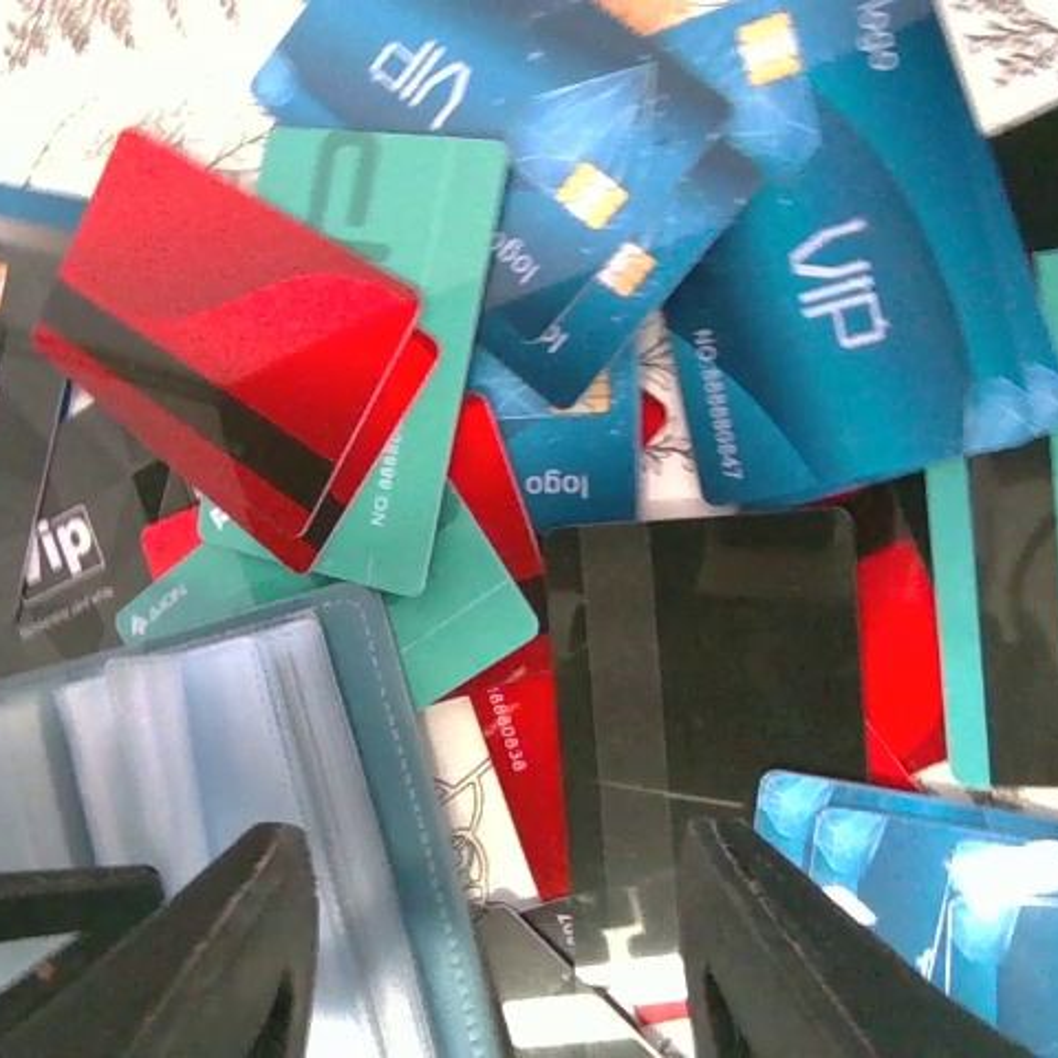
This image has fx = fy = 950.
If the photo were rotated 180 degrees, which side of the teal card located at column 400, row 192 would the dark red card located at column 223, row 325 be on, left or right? right
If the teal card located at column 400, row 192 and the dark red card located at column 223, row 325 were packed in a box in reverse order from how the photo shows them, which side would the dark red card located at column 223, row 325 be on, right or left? right
